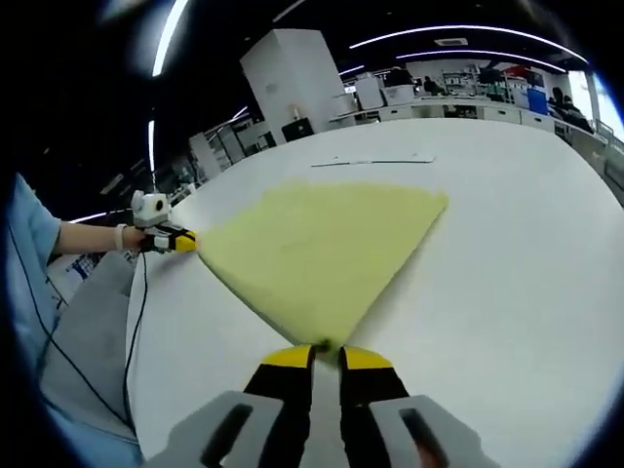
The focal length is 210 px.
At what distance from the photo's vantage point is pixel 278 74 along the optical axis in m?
2.062

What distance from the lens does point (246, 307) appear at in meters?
0.177

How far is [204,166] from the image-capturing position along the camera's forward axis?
4.747 metres

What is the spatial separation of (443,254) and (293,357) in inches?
5.29

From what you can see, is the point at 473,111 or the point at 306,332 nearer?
the point at 306,332

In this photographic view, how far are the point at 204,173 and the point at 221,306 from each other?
602.1 centimetres

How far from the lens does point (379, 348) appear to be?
11.1cm

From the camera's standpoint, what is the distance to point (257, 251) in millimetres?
245

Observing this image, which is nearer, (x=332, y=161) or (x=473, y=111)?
(x=332, y=161)

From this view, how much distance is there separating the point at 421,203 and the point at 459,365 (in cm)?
16.6

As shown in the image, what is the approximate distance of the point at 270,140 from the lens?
3199mm

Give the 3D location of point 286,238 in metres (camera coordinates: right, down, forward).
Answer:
(-0.043, -0.012, 0.237)

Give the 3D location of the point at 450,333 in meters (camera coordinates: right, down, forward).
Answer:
(0.077, 0.051, 0.099)

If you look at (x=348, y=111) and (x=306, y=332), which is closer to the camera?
(x=306, y=332)

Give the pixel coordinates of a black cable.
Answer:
(145, 285)

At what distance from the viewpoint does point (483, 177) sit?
0.211 meters

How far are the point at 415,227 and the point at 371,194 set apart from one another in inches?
3.75

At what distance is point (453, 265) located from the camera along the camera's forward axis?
135 mm
